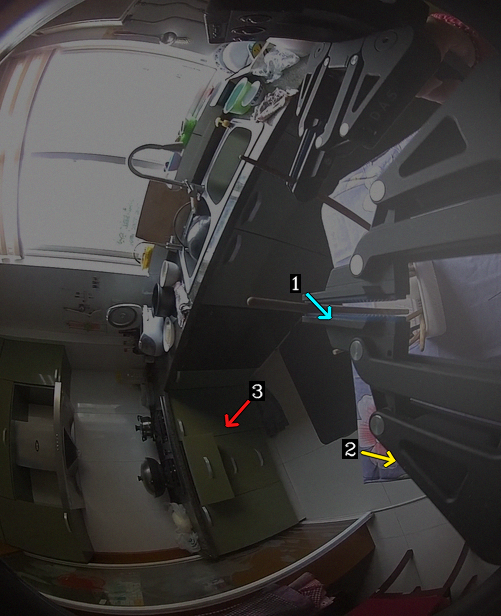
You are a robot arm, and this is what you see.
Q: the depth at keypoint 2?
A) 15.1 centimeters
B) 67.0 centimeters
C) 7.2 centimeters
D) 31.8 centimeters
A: D)
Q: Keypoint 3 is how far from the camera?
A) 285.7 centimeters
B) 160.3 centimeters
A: B)
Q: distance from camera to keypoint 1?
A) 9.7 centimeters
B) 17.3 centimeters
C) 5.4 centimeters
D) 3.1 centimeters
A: A)
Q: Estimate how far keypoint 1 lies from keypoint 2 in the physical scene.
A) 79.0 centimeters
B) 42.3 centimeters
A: B)
